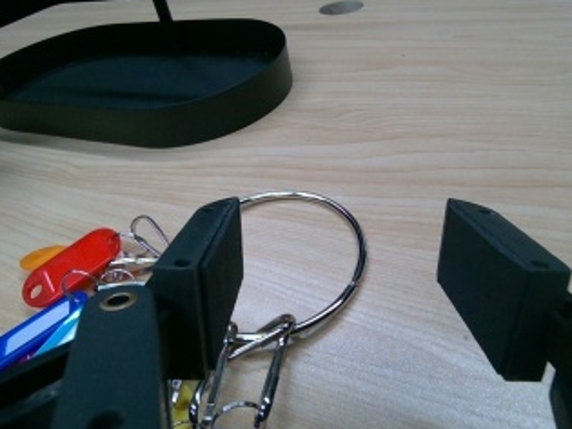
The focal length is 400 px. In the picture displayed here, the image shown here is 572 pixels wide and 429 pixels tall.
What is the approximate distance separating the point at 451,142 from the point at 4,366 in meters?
0.234

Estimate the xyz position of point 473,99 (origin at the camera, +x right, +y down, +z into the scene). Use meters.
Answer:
(0.122, -0.075, 0.250)

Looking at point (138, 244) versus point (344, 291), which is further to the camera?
point (138, 244)

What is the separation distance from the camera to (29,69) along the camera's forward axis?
411 mm

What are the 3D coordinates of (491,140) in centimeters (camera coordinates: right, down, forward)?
(11.6, -4.2, 21.6)

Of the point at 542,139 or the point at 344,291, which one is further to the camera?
the point at 542,139

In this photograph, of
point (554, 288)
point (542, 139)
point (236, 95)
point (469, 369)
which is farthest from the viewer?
point (236, 95)

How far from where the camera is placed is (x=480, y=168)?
0.201 meters

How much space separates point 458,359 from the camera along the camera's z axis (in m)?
0.133

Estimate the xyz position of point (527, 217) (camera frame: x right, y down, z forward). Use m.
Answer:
(0.109, 0.001, 0.172)

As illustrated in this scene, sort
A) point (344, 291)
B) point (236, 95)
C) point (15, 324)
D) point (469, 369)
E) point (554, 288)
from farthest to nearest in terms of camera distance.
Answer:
point (236, 95) > point (15, 324) > point (344, 291) > point (469, 369) > point (554, 288)

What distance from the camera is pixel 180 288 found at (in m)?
0.073

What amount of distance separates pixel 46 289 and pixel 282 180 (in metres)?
0.124

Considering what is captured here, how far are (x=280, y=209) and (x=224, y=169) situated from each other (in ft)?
0.178

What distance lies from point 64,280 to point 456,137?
0.215 metres

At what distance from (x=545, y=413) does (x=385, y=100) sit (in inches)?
8.08

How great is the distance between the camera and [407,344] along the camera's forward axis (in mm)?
140

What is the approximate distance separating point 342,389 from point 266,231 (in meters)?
0.086

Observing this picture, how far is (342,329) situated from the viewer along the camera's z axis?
15.0cm

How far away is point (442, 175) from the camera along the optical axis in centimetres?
20.3

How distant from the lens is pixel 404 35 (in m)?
0.343

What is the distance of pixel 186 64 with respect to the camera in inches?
14.73
